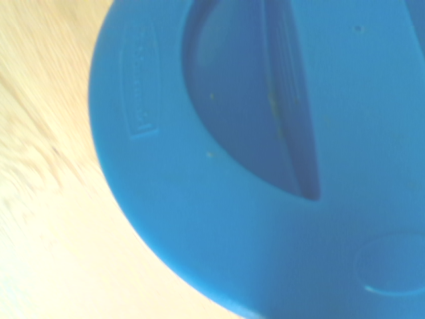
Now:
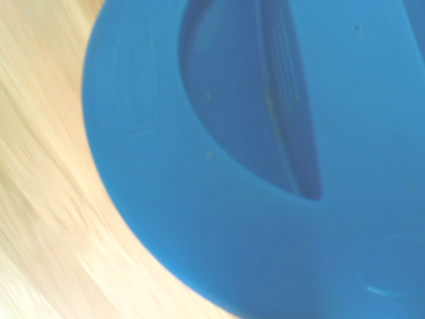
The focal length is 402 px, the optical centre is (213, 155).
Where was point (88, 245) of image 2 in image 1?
[67, 214]
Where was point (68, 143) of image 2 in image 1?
[43, 83]
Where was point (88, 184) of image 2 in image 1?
[70, 142]
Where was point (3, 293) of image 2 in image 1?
out of view
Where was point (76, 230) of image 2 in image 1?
[52, 196]
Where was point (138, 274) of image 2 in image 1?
[129, 251]
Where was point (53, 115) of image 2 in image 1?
[21, 39]
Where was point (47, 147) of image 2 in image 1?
[12, 86]
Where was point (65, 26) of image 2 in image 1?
out of view
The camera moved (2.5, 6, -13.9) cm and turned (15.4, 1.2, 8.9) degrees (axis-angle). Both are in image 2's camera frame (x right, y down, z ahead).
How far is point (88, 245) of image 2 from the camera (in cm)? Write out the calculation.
Match in image 1: (67, 214)
Lens distortion: small
Corrected for the turn = (67, 214) rotated by (-15.4, -1.2, -8.9) degrees = (65, 358)
Shift in y = 358 - 245 = 113 px
Pixels from centre = 358 - 155 = 203 px
Depth = (focal length * move down - pixels from centre * move ahead) / shift = (402 * 6 - 203 * (-13.9)) / 113 = (2412 - (-2821.7)) / 113 = 5233.7 / 113 = 46.3 cm
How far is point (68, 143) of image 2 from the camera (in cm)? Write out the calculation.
Match in image 1: (43, 83)
Lens distortion: small
Corrected for the turn = (43, 83) rotated by (-15.4, -1.2, -8.9) degrees = (33, 219)
Shift in y = 219 - 143 = 76 px
Pixels from centre = 219 - 155 = 64 px
Depth = (focal length * move down - pixels from centre * move ahead) / shift = (402 * 6 - 64 * (-13.9)) / 76 = (2412 - (-889.6)) / 76 = 3301.6 / 76 = 43.4 cm
